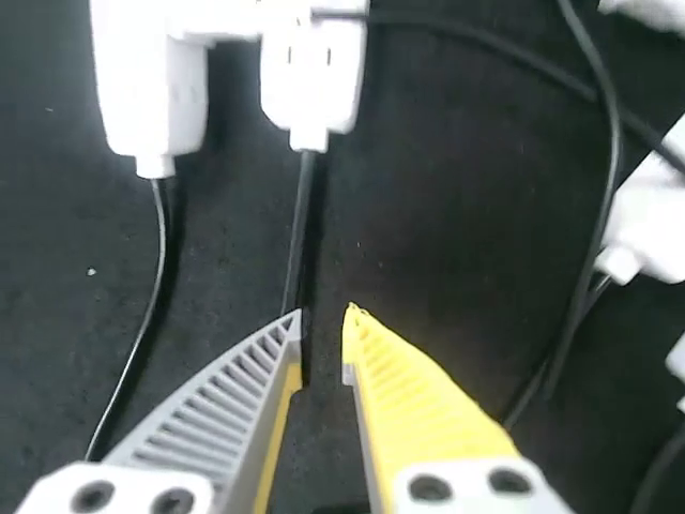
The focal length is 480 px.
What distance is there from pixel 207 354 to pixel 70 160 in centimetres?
8.7

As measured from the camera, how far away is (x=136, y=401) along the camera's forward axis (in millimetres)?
178

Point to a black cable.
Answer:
(298, 237)

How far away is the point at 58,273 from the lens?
17.9 cm

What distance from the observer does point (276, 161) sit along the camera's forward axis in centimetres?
17.0

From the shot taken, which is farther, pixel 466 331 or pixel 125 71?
pixel 466 331

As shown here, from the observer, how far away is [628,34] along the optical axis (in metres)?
0.16

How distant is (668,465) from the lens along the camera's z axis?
160 millimetres

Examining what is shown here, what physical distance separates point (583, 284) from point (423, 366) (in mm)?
85

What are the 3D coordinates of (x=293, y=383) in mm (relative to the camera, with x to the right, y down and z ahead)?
(-11, 30, 117)

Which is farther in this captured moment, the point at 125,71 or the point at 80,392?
the point at 80,392

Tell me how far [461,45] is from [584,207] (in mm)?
68

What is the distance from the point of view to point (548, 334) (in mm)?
163

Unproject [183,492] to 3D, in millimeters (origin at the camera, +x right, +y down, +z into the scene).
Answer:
(-23, 34, 71)

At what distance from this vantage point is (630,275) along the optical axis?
15.0 centimetres

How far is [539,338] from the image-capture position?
163 mm

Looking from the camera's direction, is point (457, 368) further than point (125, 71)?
Yes

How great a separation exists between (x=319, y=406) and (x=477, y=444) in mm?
95
